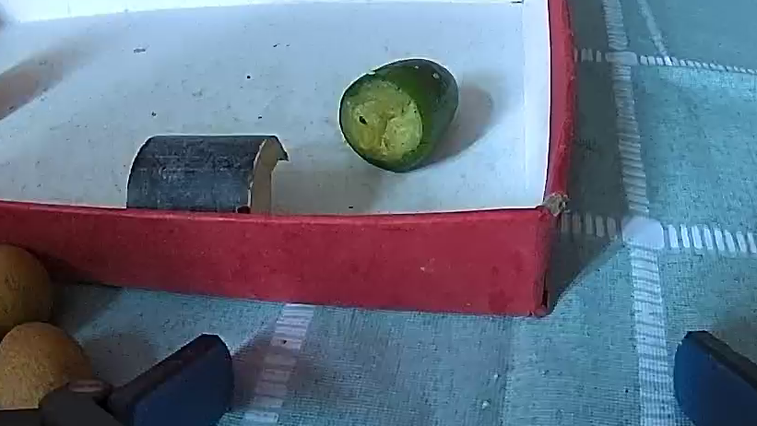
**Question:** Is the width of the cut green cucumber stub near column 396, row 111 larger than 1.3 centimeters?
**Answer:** yes

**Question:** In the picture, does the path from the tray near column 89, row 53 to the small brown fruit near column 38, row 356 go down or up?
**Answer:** down

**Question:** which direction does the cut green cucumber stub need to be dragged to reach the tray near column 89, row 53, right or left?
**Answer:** left

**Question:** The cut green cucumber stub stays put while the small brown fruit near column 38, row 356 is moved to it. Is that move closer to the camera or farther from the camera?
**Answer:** farther

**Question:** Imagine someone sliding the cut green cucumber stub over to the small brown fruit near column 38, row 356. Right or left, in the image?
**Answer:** left

